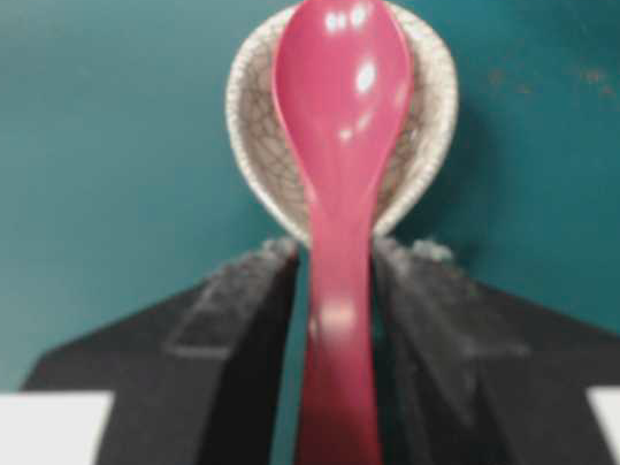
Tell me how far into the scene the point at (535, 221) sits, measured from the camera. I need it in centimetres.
approximately 22.1 centimetres
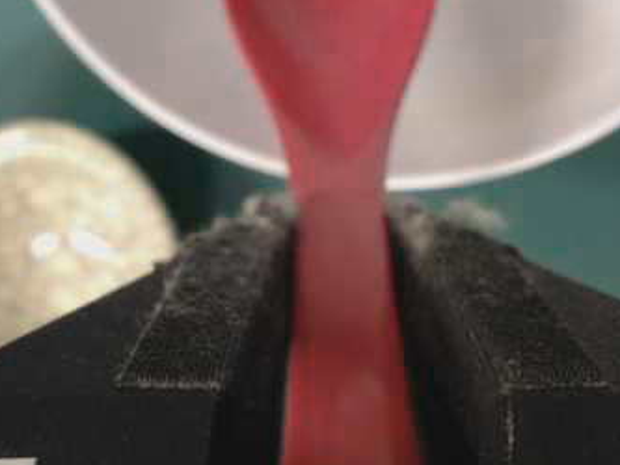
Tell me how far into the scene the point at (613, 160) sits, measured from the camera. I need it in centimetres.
approximately 27.9 centimetres
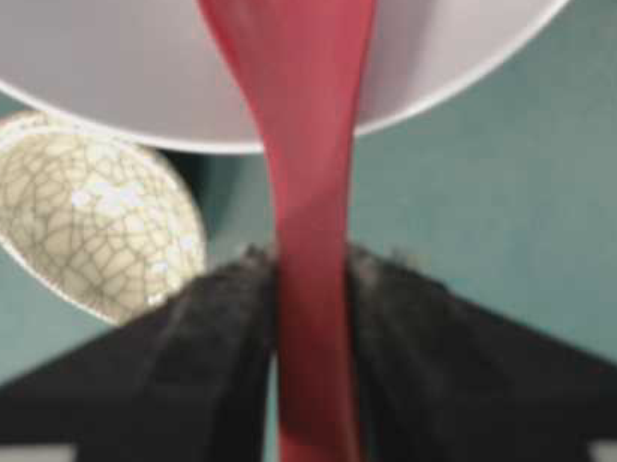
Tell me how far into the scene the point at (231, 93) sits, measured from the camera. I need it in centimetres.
approximately 20.6 centimetres
